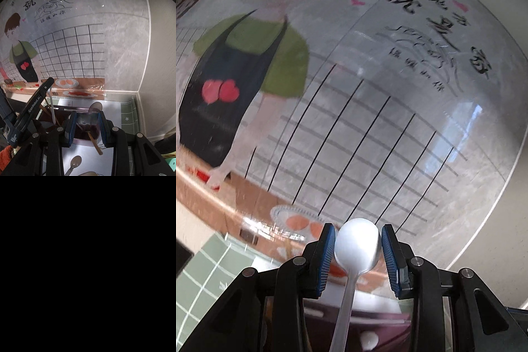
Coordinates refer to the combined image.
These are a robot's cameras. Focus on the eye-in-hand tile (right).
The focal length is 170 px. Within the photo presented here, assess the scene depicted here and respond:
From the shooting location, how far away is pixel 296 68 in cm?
18.0

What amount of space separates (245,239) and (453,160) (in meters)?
0.352

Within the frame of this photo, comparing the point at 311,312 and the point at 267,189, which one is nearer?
the point at 311,312

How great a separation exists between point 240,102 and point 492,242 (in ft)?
1.607

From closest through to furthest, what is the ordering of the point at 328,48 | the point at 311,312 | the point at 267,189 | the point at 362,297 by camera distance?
1. the point at 311,312
2. the point at 328,48
3. the point at 267,189
4. the point at 362,297

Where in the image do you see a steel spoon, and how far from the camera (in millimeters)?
(356, 245), 108 millimeters

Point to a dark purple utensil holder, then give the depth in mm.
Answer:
[385, 326], 124 mm

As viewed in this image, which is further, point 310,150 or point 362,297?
point 362,297

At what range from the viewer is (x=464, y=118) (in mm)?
214

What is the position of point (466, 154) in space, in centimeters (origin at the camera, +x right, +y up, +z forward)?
(18.2, 3.7, 23.1)

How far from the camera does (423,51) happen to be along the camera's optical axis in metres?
0.183

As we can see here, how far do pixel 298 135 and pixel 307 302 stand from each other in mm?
187

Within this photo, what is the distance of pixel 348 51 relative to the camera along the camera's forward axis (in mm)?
179

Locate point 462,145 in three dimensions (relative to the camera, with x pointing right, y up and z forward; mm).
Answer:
(173, 49, 226)

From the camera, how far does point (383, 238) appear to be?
0.361 feet

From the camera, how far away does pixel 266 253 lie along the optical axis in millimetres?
234

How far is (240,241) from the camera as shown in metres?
0.225

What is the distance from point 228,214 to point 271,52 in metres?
0.245

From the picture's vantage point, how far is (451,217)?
261mm
